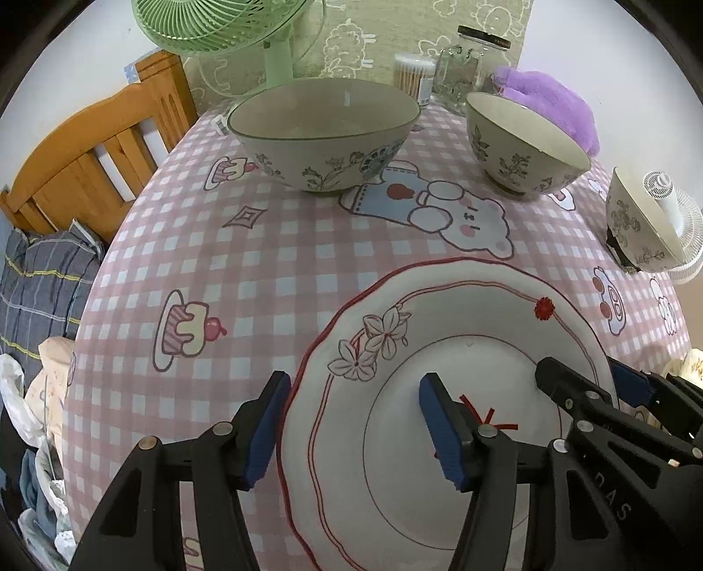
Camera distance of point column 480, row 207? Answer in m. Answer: 0.193 m.
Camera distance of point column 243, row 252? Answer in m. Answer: 0.166 m.
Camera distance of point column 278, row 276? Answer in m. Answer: 0.159 m.
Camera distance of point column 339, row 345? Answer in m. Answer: 0.107 m.
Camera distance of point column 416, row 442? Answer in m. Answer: 0.114 m.
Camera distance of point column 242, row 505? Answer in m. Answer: 0.100 m.
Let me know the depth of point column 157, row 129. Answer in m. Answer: 0.309 m.
